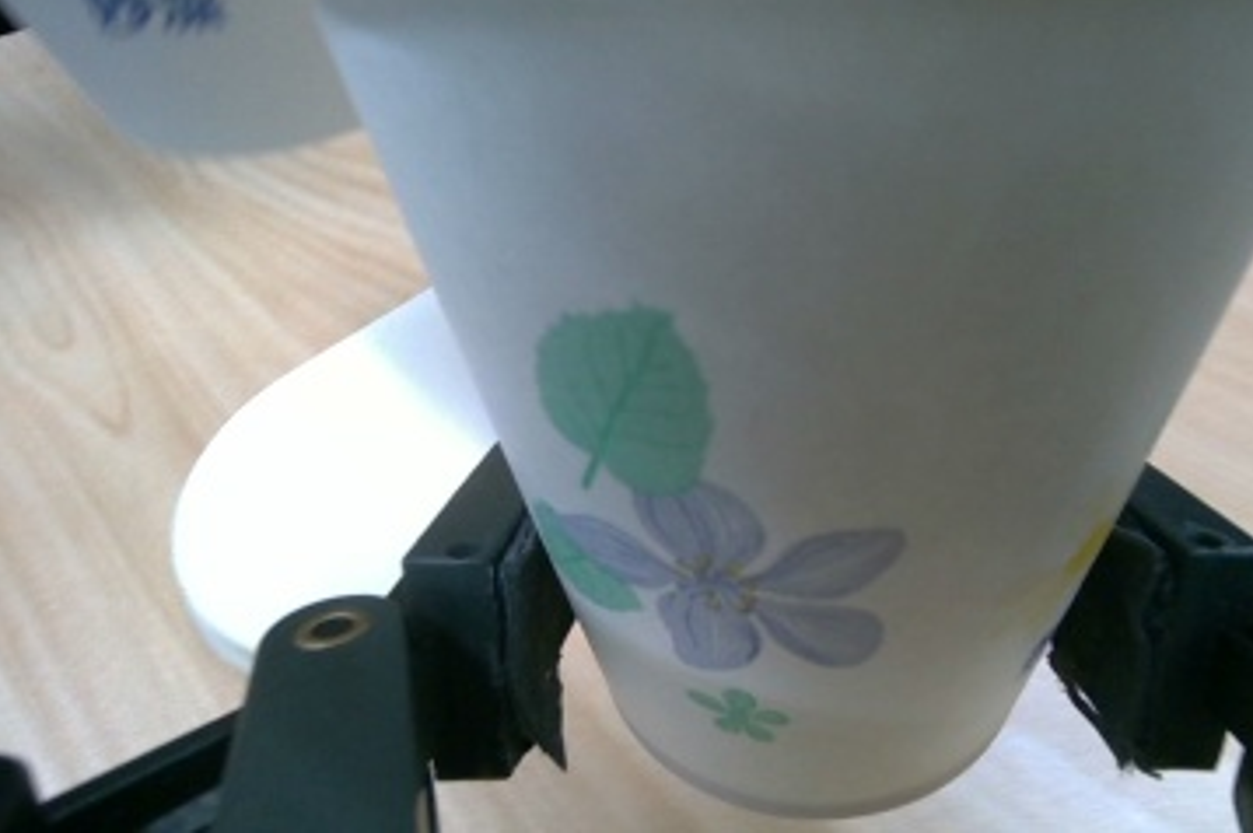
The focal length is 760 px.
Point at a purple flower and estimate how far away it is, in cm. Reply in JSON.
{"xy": [726, 603], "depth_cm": 5.9}
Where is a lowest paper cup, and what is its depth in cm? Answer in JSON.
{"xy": [841, 232], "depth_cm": 3.6}
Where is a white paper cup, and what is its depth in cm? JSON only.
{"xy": [201, 68], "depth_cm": 9.2}
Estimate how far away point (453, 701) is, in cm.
7.2
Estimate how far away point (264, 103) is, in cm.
9.7
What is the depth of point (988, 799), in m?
0.14
